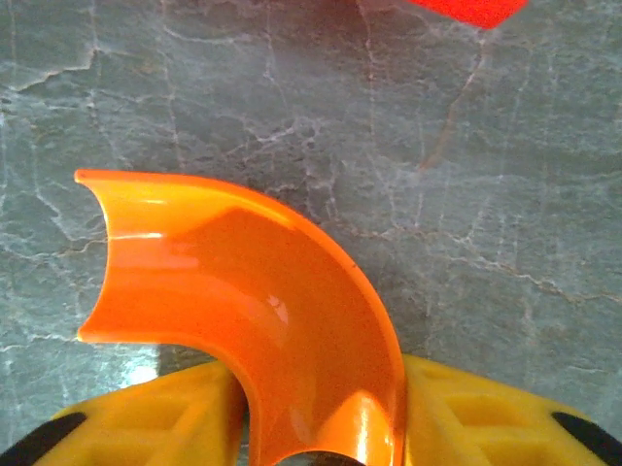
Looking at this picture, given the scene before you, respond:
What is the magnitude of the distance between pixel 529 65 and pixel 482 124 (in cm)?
1.8

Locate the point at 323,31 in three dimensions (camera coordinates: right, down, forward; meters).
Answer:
(0.002, -0.044, 0.084)

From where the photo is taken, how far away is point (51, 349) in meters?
0.09

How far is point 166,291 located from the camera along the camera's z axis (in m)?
0.08

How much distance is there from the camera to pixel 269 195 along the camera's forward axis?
0.286 feet

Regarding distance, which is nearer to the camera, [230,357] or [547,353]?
[230,357]

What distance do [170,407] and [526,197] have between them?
9.2cm

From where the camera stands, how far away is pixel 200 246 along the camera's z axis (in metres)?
0.08

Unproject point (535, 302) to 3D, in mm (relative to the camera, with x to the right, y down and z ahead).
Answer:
(57, 19, 97)

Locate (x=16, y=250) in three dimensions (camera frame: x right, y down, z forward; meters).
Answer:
(-0.067, 0.005, 0.084)

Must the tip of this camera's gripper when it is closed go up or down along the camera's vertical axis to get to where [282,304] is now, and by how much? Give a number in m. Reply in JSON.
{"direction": "up", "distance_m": 0.019}

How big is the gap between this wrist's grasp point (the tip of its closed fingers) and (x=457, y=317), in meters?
0.04

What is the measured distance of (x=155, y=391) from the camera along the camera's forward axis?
0.235ft

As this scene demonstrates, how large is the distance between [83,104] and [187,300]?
4.8 cm

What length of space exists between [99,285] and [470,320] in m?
0.09

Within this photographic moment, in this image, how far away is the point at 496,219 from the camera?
3.66 inches

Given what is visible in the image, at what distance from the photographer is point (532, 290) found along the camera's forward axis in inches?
3.79

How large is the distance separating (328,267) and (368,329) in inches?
0.61

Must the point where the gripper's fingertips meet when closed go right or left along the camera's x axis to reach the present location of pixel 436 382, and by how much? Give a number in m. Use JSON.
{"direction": "right", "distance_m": 0.024}

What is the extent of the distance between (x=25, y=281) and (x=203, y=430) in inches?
2.21

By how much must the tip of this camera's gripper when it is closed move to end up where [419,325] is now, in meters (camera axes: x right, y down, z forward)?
(0.026, -0.011, 0.001)

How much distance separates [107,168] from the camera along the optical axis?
0.08 metres

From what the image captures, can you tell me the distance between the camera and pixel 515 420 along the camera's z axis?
0.206 feet
